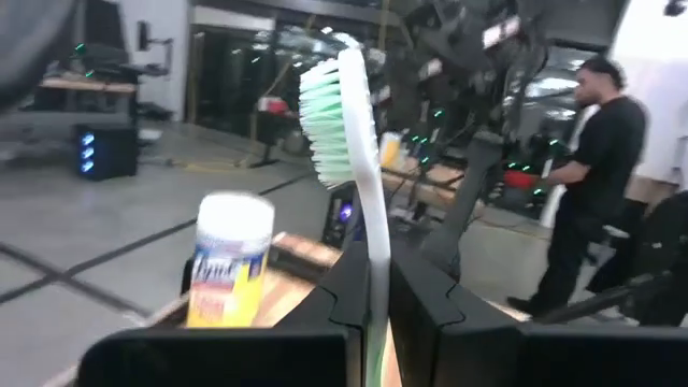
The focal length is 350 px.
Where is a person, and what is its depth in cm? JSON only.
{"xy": [591, 183], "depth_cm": 190.0}
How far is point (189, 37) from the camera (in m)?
4.75
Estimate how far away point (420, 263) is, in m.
0.09
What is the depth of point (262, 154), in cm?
505.0
